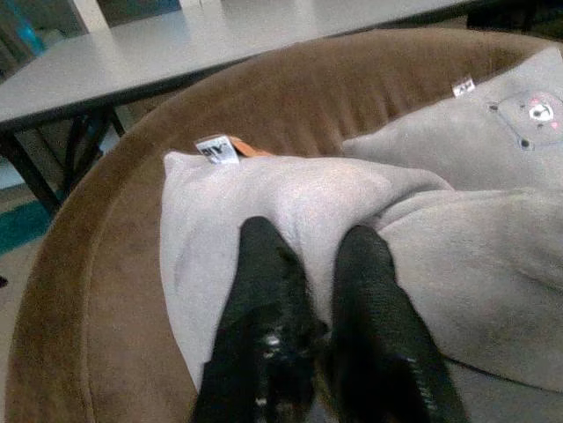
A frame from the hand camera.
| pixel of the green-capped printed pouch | Not visible |
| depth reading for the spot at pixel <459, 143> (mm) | 383 |
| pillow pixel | <264, 189> |
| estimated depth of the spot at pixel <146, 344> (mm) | 354 |
